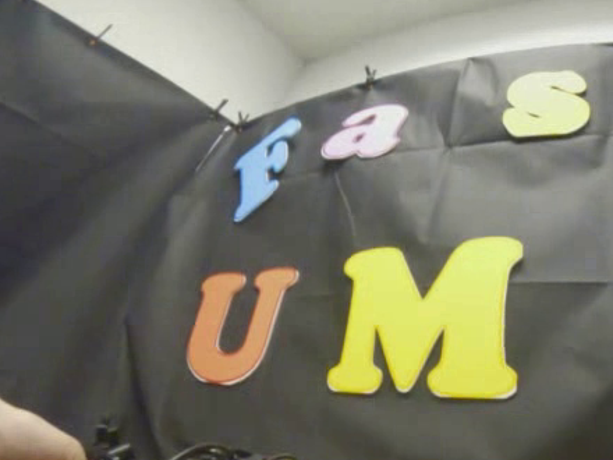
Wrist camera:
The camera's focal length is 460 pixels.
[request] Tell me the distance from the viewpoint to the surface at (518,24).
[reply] 176.2 cm
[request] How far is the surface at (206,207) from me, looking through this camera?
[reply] 154.7 cm
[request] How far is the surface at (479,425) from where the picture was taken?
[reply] 56.8 cm
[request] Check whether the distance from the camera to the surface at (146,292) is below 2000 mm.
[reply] yes
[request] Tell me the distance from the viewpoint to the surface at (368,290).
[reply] 87.3 cm
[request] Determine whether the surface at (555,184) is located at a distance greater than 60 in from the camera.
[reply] no
